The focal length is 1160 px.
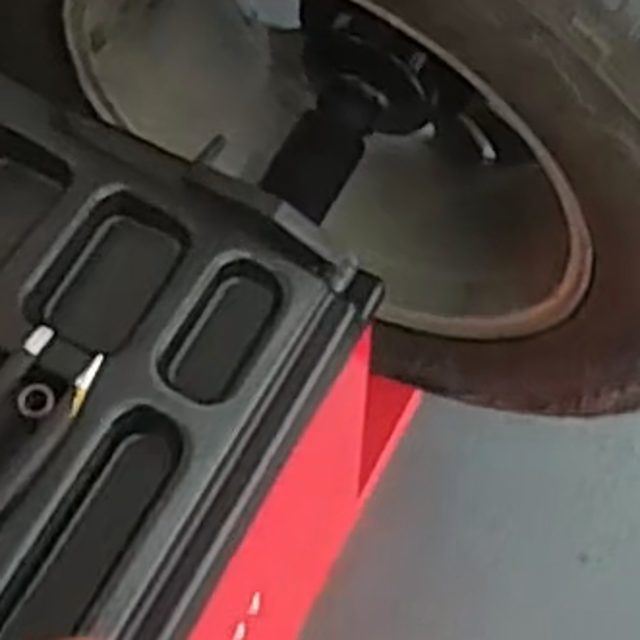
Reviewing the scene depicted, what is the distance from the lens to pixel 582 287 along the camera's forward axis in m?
0.912

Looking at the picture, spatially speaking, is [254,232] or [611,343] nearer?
[254,232]

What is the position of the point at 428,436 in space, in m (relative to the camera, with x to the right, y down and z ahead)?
(0.132, 0.138, 1.427)

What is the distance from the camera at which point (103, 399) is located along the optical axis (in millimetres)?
697

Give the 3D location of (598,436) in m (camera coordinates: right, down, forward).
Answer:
(0.351, 0.145, 1.470)

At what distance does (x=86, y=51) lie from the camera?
997mm

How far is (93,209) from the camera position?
75.4cm

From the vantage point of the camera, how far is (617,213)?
0.782m

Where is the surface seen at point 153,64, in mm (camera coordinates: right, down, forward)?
(-155, -239, 1080)

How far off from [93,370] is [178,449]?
0.080 meters

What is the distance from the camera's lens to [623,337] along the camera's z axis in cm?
91.8

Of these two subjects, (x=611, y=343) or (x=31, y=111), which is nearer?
(x=31, y=111)

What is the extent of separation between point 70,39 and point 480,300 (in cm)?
44.5

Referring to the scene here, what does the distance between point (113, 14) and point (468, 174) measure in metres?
0.375

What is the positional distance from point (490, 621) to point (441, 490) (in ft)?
0.518

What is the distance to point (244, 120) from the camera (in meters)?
1.167

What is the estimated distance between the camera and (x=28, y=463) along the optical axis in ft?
2.229

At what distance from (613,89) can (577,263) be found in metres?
0.250

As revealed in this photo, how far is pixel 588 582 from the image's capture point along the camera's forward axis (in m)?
1.427

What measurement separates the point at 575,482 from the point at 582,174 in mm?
758
